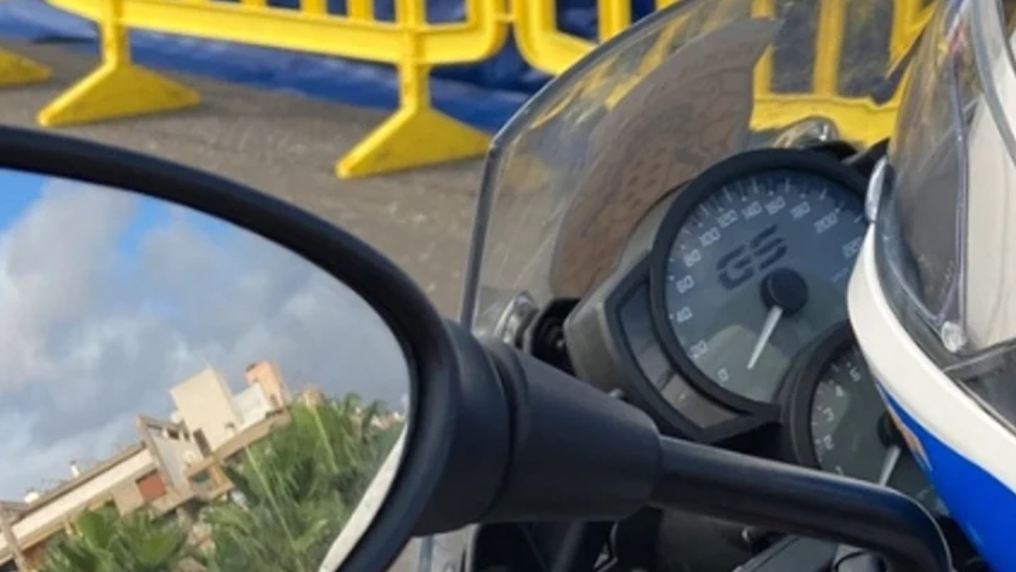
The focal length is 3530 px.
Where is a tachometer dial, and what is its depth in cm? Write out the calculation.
Location: (755, 268)
Edge pixels: (701, 385), (812, 154)
Apparent size = √((812 − 701)² + (385 − 154)²) = 256 px
Real size ≈ 10.4 cm
Depth = focal length × real size ÷ apparent size = 3530 × 10.4 ÷ 256 = 143.4 cm
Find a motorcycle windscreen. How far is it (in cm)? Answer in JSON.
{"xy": [715, 94], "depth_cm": 142.9}
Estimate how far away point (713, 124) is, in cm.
143.6
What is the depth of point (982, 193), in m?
1.151
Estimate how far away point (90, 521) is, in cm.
99.2
